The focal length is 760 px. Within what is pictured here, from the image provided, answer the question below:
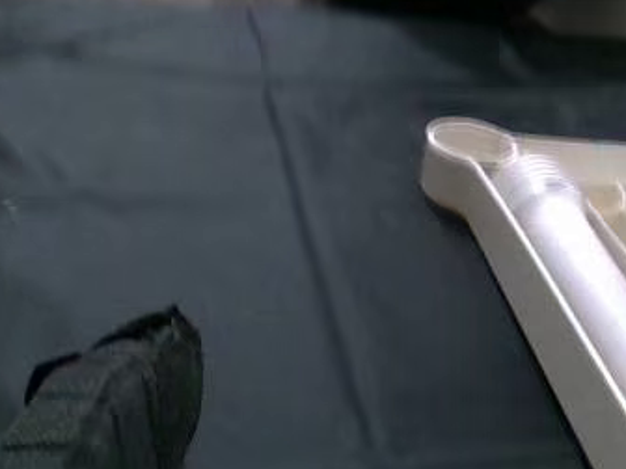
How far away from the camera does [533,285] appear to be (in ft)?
1.172

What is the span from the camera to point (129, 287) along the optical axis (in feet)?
1.203

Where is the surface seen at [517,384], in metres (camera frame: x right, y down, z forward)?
(0.093, 0.068, 0.337)

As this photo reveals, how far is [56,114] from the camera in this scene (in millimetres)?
505

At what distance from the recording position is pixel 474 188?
431mm

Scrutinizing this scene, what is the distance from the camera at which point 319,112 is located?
1.808 ft

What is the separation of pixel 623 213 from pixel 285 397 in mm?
223

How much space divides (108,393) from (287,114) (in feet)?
1.550

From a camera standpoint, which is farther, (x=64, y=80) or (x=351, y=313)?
(x=64, y=80)

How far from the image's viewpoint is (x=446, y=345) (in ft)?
1.164

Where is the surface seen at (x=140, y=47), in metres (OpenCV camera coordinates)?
(-0.133, -0.146, 0.616)

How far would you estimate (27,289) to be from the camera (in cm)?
35.9

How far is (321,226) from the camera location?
428 millimetres

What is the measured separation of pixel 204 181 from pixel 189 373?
360mm

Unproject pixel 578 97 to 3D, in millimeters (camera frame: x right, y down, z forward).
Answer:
(231, -118, 645)

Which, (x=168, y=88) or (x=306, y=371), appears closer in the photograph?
(x=306, y=371)

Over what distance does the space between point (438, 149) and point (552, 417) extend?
7.32 inches

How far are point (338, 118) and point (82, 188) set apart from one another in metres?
0.191

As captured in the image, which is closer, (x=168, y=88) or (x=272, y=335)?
(x=272, y=335)

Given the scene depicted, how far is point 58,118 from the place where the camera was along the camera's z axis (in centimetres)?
50.1

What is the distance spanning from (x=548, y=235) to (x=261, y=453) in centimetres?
17.9
